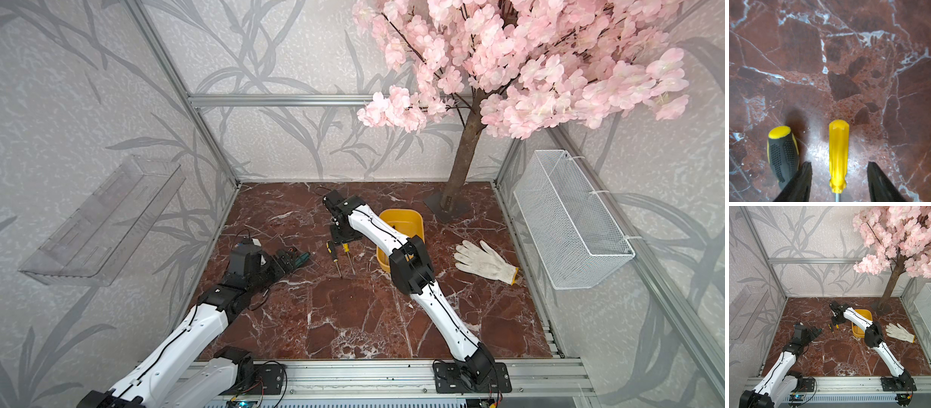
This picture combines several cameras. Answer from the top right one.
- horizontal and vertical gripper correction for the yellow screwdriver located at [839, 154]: 1 mm left; 6 mm up
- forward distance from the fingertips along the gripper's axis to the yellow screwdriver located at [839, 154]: 6 mm
